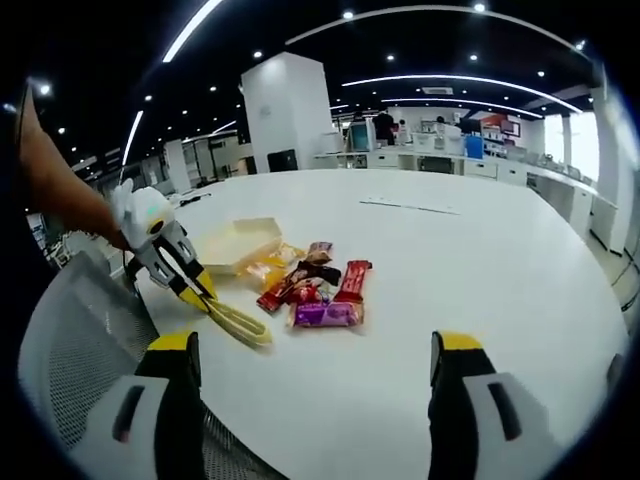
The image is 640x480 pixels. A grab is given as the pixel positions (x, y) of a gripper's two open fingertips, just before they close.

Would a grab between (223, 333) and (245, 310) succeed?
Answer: Yes

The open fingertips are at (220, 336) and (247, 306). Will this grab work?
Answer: Yes

